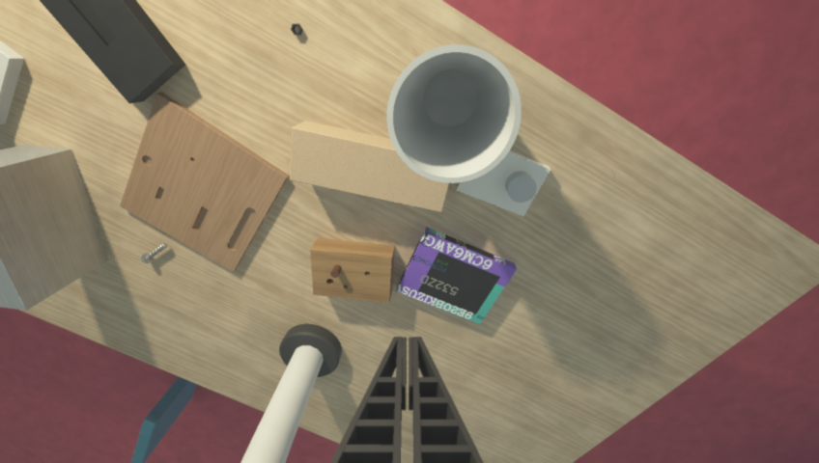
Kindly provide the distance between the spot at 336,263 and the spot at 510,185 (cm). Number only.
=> 22.2
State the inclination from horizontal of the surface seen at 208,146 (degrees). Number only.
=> 0
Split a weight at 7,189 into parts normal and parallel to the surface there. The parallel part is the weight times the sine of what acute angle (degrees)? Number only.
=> 90
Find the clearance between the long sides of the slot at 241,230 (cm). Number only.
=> 1.3
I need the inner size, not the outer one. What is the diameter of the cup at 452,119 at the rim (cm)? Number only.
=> 8.4
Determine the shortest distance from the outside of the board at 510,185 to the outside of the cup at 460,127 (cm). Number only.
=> 1.8
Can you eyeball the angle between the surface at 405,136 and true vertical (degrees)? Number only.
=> 5
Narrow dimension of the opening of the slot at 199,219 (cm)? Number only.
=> 0.9
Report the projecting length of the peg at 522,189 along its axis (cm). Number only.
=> 1.7
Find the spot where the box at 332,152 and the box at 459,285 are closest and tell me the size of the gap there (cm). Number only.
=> 3.9
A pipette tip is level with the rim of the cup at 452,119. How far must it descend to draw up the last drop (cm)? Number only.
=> 12.9
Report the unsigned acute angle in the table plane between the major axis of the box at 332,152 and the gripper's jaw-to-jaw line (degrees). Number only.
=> 11
